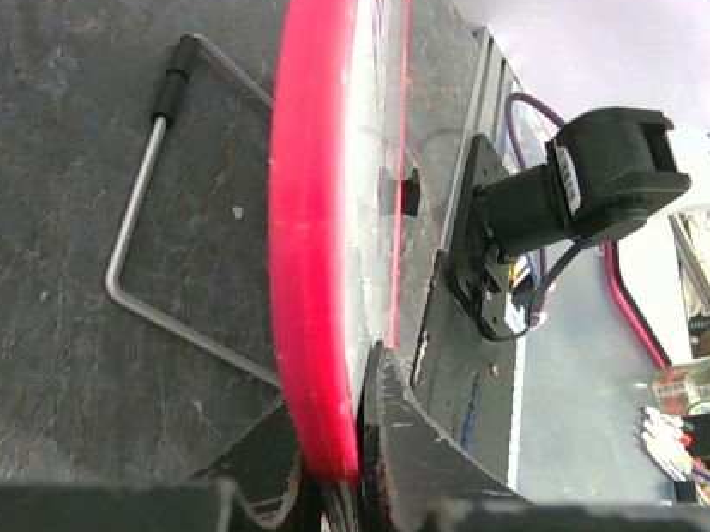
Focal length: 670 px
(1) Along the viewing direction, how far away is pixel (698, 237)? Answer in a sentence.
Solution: Seen from the camera, pixel (698, 237) lies at a depth of 56.1 inches.
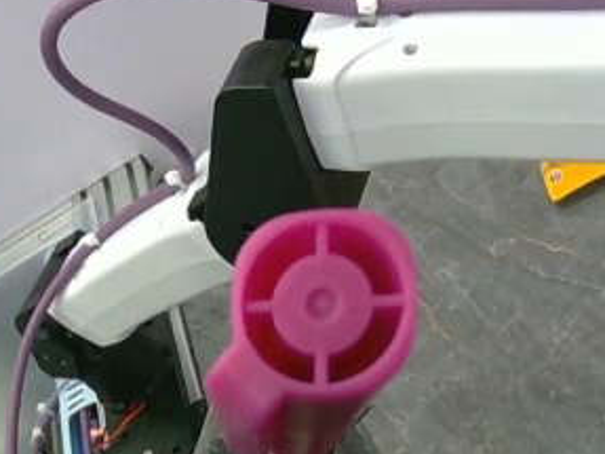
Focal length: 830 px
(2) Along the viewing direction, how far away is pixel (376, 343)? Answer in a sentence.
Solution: Seen from the camera, pixel (376, 343) lies at a depth of 3.2 inches.
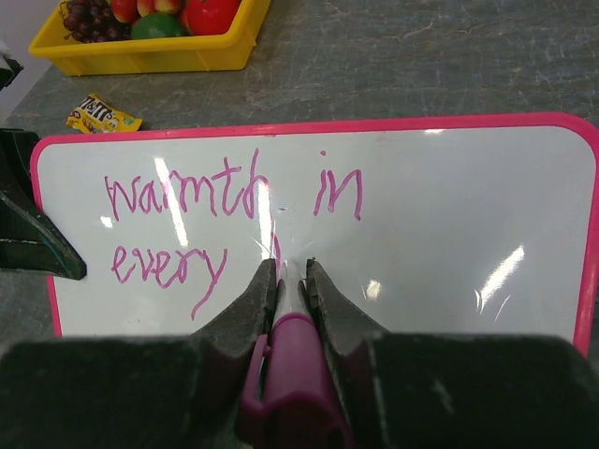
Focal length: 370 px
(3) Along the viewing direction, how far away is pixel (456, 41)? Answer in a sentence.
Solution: Seen from the camera, pixel (456, 41) lies at a depth of 16.9 inches.
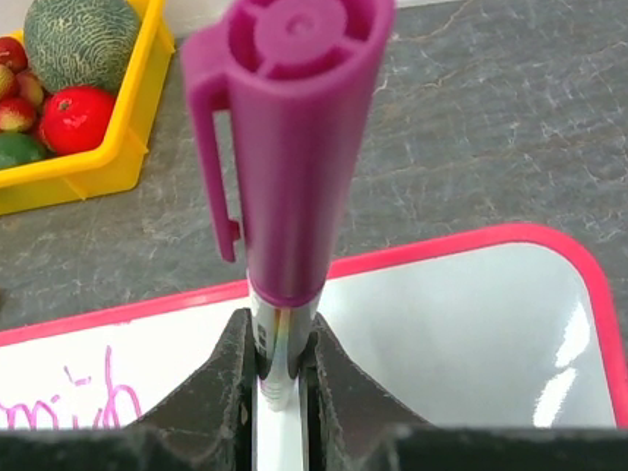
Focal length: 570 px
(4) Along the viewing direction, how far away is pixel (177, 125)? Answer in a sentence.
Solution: Seen from the camera, pixel (177, 125) lies at a depth of 22.4 inches.
